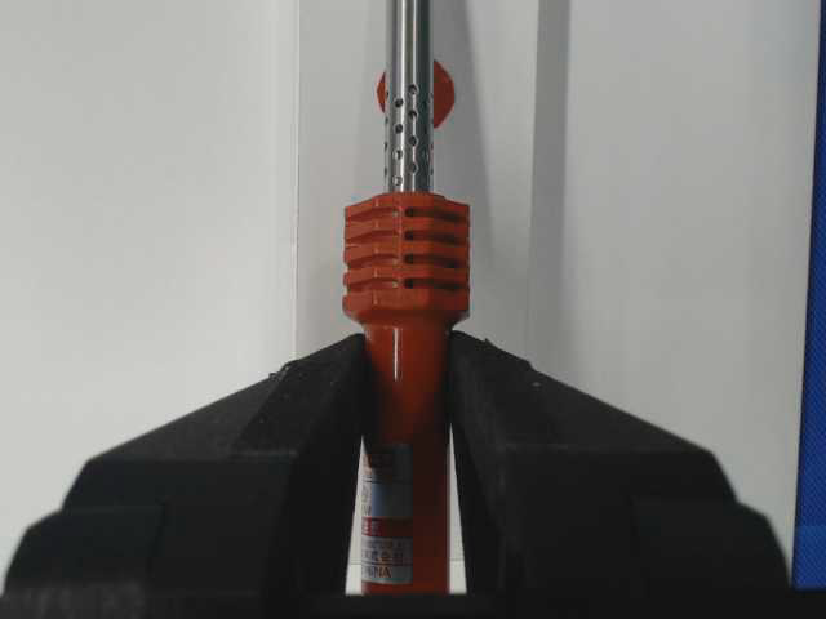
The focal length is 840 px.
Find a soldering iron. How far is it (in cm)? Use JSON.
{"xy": [404, 387], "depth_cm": 15.0}
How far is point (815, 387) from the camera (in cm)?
22.6
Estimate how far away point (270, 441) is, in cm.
8.8
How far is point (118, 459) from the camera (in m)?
0.080
